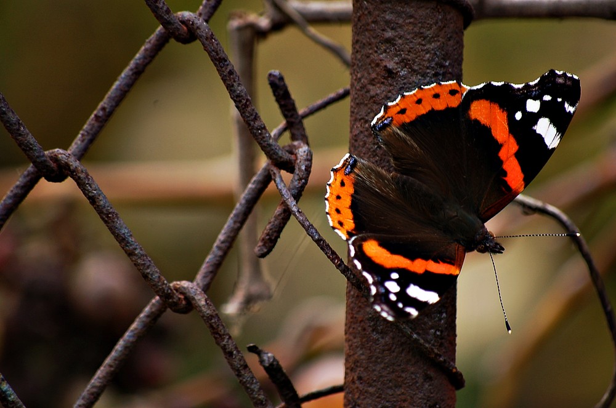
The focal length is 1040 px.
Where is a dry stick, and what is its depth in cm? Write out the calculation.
Location: (246, 168)
Edge pixels: (241, 20), (249, 308)
Apparent size = √((249 - 241)² + (308 - 20)²) = 288 px
Physical size ≈ 6.5 cm
Depth = focal length × physical size / apparent size = 1040 × 6.5 / 288 = 23.5 cm
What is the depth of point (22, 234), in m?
0.302
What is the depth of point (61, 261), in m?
0.298
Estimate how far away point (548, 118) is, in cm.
17.8
